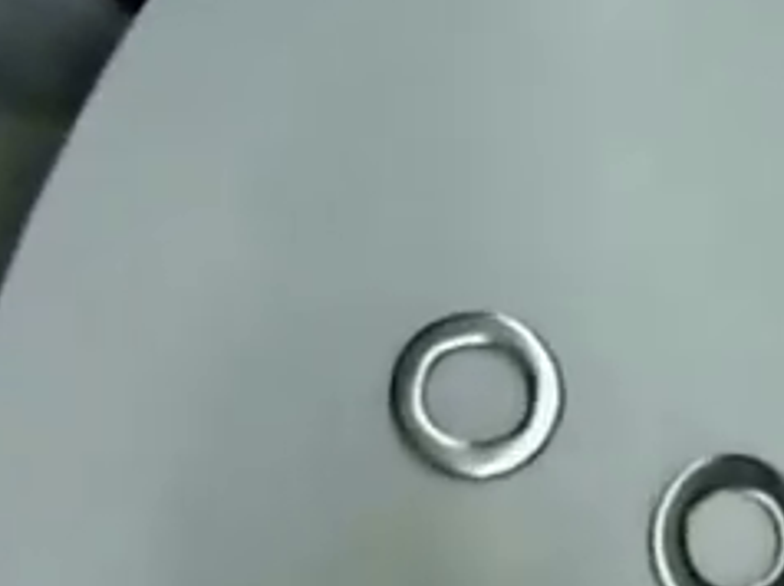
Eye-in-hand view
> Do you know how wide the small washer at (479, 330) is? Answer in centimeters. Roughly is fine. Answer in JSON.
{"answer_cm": 4}
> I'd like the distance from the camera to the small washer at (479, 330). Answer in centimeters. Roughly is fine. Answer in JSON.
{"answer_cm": 15}
